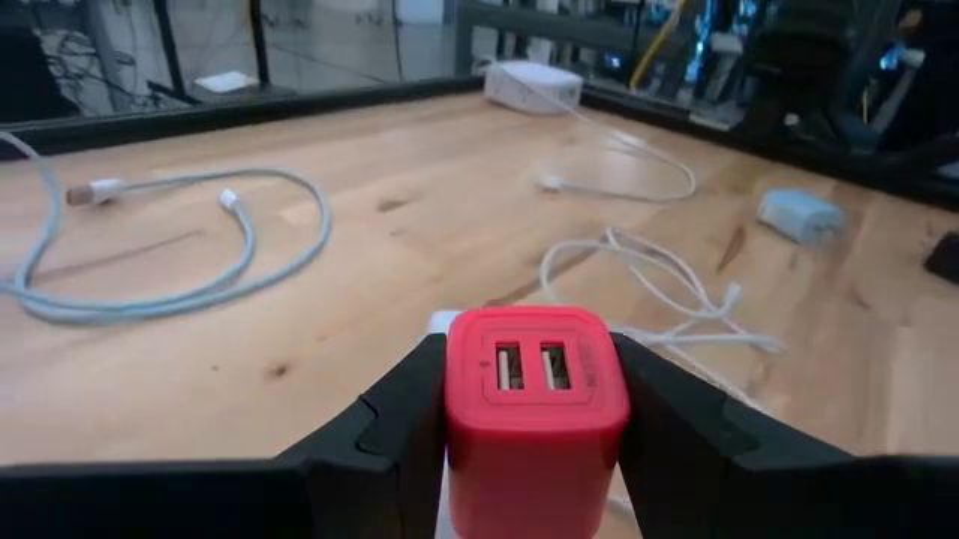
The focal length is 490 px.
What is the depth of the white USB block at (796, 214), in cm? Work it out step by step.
Real size ≈ 6.5 cm
Endpoints: (763, 200), (837, 233)
Apparent size = sqrt((837 - 763)^2 + (233 - 200)^2) = 81 px
Distance = focal length * real size / apparent size = 490 * 6.5 / 81 = 39.3 cm
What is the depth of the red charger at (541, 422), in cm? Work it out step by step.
Real size ≈ 2.9 cm
Endpoints: (448, 422), (625, 422)
Apparent size = 625 - 448 = 177 px
Distance = focal length * real size / apparent size = 490 * 2.9 / 177 = 8.0 cm
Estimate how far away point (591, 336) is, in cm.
9.3
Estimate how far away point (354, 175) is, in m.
0.399
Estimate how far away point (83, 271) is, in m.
0.252
